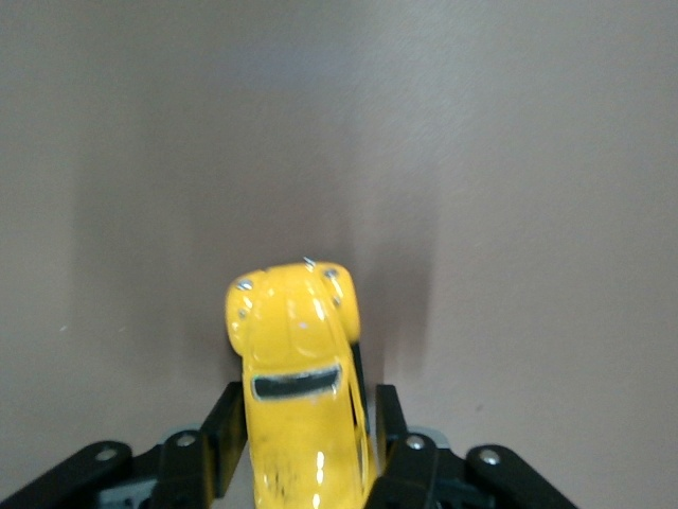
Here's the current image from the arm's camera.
Can you tell how far the yellow beetle car at 297,371 is from the camera? Use a full sentence. Along the camera's viewing axis, the yellow beetle car at 297,371 is 13.1 cm out.
Can you tell how far the point at 484,460 is from the camera? Use a full sentence. In camera coordinates, the point at 484,460 has a depth of 10.5 cm.
The point at 15,311 is how far from the camera? Use a full sentence. The distance between the lens and the point at 15,311 is 15.9 cm.
The point at 509,134 is how far from the camera? Use a full sentence. The image puts the point at 509,134 at a depth of 16.2 cm.
